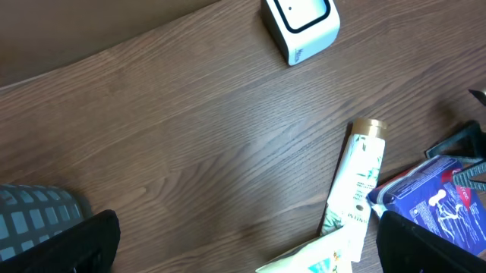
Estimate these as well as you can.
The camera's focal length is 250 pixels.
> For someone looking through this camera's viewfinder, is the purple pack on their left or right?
right
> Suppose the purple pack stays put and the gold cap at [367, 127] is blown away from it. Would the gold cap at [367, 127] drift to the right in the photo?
no
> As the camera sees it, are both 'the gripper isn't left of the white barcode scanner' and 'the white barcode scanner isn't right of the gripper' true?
no
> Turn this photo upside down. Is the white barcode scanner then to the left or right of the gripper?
left
